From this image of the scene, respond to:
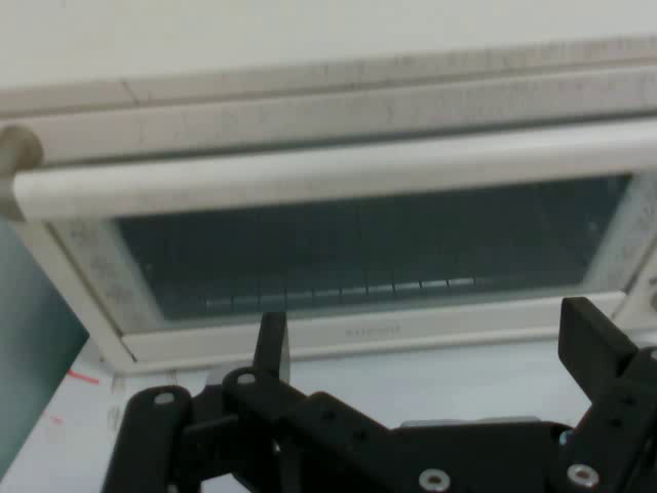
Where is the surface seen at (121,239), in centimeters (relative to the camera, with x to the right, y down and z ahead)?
(-13.2, -0.4, 39.6)

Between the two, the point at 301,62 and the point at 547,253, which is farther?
the point at 547,253

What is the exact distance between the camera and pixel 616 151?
0.907ft

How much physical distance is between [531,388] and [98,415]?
0.354m

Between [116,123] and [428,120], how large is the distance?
0.155 m

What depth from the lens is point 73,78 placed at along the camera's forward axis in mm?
296

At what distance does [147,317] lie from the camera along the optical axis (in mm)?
466

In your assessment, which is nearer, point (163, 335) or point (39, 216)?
point (39, 216)

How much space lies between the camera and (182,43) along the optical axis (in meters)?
0.308

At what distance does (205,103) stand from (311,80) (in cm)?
5.3

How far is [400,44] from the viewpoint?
29.7 cm

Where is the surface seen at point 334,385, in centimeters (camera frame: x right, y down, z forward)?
(0.4, 11.2, 49.6)

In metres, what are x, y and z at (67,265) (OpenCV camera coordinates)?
(-0.169, 0.013, 0.403)

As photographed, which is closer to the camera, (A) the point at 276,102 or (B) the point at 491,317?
(A) the point at 276,102

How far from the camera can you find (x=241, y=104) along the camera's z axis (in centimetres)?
30.3

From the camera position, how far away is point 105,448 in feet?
1.650

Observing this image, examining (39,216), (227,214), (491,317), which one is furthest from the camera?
(491,317)

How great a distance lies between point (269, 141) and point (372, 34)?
0.073 meters

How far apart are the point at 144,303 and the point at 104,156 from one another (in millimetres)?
158

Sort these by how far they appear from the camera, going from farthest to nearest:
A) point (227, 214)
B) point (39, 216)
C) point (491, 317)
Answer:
point (491, 317)
point (227, 214)
point (39, 216)

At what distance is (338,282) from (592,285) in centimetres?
18.3

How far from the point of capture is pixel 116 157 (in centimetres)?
32.3

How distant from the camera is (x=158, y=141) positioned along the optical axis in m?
0.317
